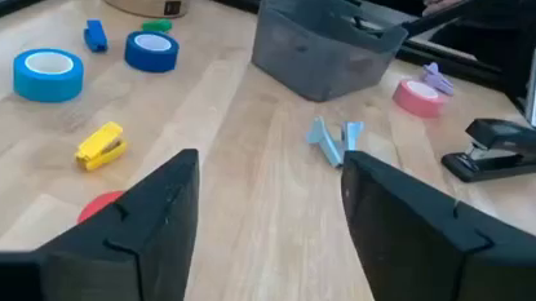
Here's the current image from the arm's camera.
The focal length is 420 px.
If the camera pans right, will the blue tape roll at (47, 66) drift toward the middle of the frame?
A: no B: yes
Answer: A: no
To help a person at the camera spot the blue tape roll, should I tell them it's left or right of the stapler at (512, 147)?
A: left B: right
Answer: A: left
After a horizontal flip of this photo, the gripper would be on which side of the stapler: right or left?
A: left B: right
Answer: B: right
